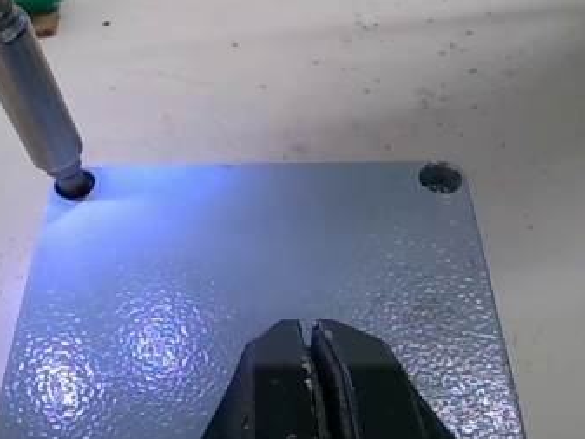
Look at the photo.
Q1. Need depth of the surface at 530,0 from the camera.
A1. 0.252 metres

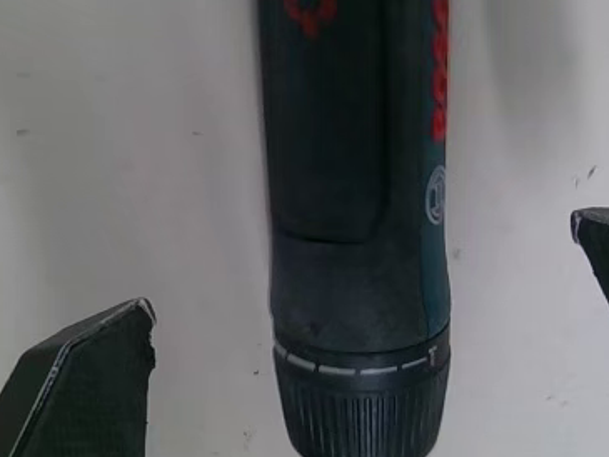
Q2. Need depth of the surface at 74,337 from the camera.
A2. 0.087 metres

